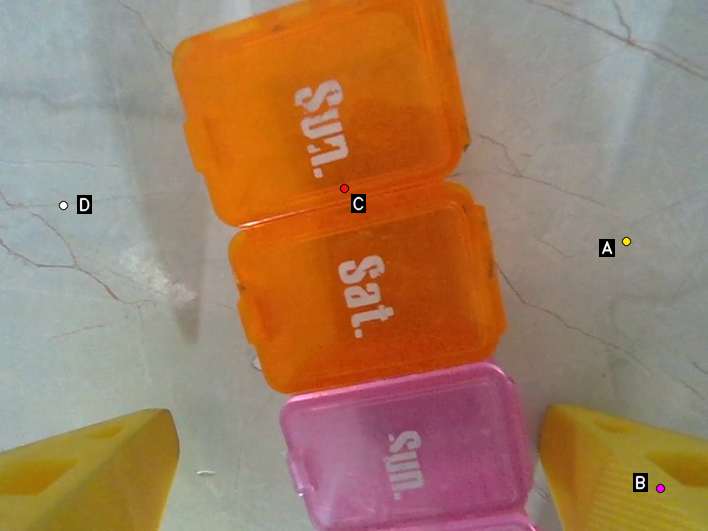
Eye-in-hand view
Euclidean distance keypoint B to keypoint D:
0.119m
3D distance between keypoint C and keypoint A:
0.056m
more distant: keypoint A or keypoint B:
keypoint A
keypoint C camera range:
0.075m
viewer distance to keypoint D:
0.094m
